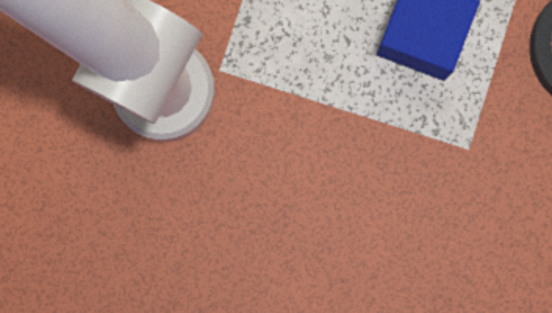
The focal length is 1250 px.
Query: Is the cube at pixel (427, 27) more than 2000 millimetres from where the picture was taken? Answer yes or no.
Result: no
Query: Is the surface at (271, 125) more than 2000 millimetres from where the picture was taken? Answer yes or no.
Result: no
Query: Is the surface at (191, 97) more than 2000 millimetres from where the picture was taken? Answer yes or no.
Result: no
Query: Is the surface at (125, 27) more than 560 millimetres from where the picture was taken? Answer yes or no.
Result: yes
Query: Is the surface at (160, 233) more than 2000 millimetres from where the picture was taken? Answer yes or no.
Result: no
